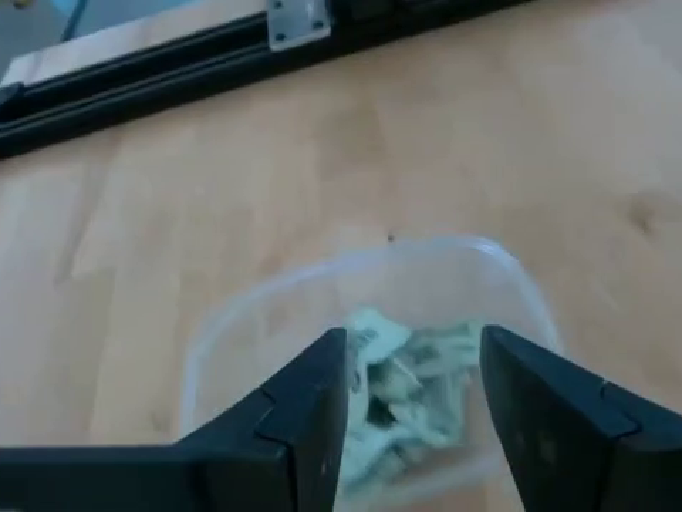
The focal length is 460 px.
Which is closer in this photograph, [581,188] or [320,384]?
[320,384]

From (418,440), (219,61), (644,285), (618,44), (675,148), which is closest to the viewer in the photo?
(418,440)

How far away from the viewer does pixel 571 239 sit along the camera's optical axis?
0.762ft

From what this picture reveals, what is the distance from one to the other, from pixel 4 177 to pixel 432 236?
1.230 feet

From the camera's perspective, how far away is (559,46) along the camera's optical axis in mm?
322

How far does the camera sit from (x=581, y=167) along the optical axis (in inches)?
10.13

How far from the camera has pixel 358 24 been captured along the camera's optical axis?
375mm

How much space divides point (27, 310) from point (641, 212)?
1.219 feet

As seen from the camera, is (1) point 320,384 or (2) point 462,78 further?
(2) point 462,78

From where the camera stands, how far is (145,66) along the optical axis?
1.410 feet

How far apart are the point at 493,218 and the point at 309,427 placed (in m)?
0.21

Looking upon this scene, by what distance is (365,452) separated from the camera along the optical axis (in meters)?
0.18

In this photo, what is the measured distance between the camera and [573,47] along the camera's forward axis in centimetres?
31.8

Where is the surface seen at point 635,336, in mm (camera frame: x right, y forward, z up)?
(132, 197, -36)

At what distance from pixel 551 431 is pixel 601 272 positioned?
0.580 feet

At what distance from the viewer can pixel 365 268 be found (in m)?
0.25

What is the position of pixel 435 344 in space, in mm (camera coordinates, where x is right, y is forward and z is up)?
(40, 194, -38)
